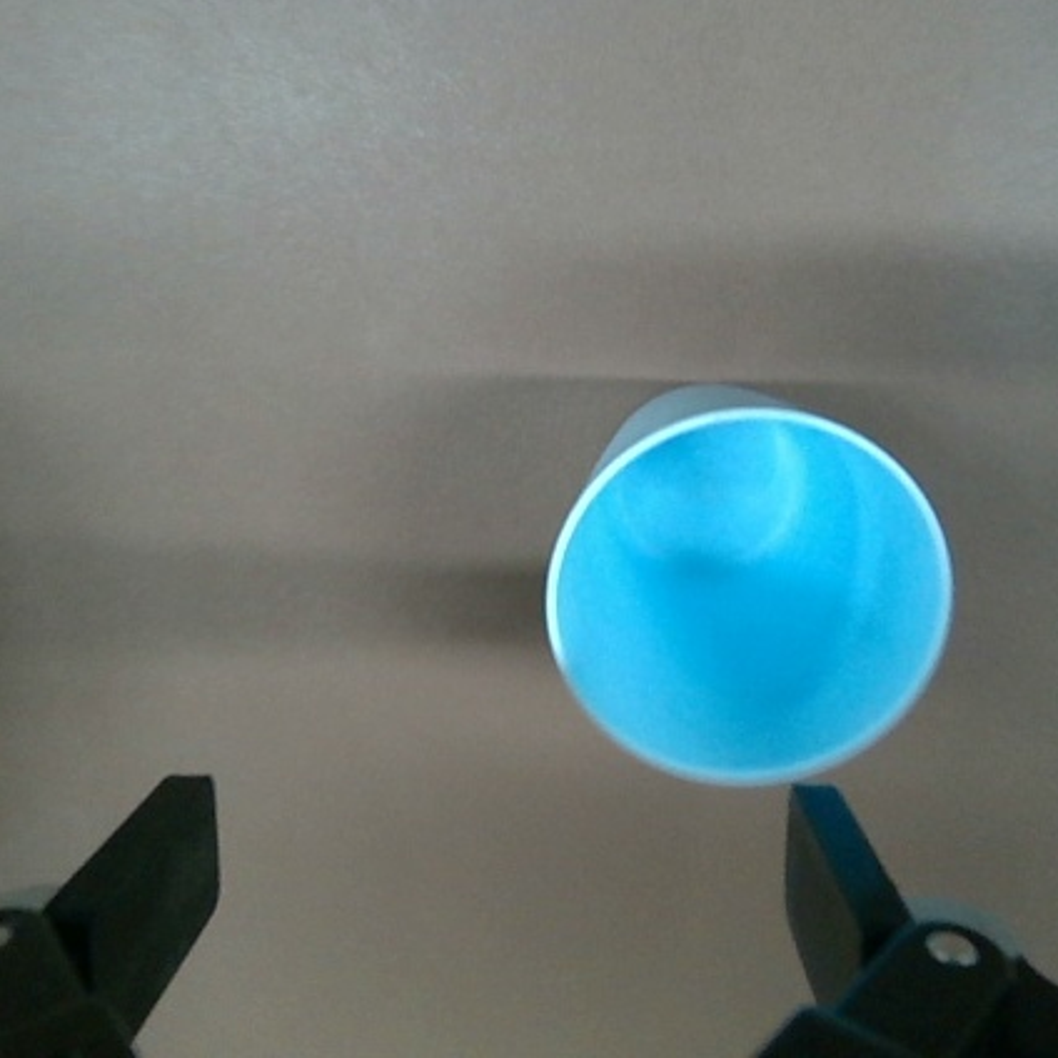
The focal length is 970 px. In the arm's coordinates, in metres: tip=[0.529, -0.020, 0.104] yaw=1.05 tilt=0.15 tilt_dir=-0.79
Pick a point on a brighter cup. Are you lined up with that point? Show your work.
Brighter cup: at (747, 585)
Where the gripper would land: (542, 600)
Error right in the picture: about 0.056 m
Error up in the picture: about 0.008 m
Picture right, in the arm's axes = (cos(yaw), sin(yaw)) = (cos(1.05), sin(1.05)) = (0.498, 0.867)
Picture up, in the arm's axes = (-sin(yaw), cos(yaw)) = (-0.867, 0.498)
Move = error right * picture right + error up * picture up = 0.056 * (0.498, 0.867) + 0.008 * (-0.867, 0.498) = (0.021, 0.053) m
Target = tip + move = (0.529, -0.020) + (0.021, 0.053) = (0.550, 0.033) m
Distance to move = sqrt(0.021^2 + 0.053^2) = 0.057 m
Lined up (within 0.02 m)? 0.057 >= 0.02, so no
